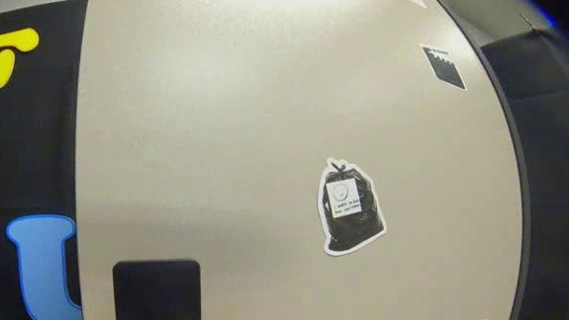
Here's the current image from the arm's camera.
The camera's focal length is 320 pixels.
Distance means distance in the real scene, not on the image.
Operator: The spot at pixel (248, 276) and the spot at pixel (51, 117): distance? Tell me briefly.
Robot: Approximately 65.2 centimeters.
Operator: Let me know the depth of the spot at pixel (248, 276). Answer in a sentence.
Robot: The depth is 16.1 centimeters.
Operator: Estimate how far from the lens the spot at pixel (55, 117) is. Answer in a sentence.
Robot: The depth is 57.6 centimeters.
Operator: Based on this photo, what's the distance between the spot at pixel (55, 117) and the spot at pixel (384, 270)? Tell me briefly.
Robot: Estimated: 69.3 centimeters.
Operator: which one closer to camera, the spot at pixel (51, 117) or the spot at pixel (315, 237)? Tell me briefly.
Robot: The spot at pixel (315, 237), I think.
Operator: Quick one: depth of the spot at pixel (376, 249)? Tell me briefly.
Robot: 19.5 centimeters or so.
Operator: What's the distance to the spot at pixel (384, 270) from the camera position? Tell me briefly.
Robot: Roughly 19.4 centimeters.
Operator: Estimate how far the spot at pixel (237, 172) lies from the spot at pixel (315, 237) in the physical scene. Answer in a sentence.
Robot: That's roughly 6.0 centimeters.
